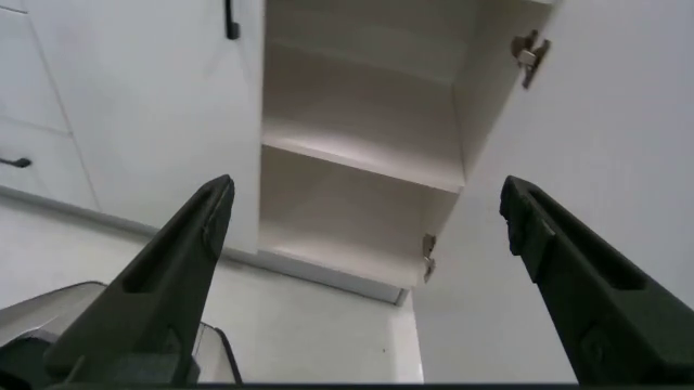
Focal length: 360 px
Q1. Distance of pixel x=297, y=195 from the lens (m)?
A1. 0.890 m.

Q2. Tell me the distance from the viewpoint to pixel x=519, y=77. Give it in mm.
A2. 477 mm.

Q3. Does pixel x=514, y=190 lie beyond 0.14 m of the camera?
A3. No.

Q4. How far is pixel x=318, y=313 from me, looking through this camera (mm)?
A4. 828 mm.

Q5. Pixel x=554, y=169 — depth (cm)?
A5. 37.6 cm.

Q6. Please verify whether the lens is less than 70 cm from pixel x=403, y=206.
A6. No.

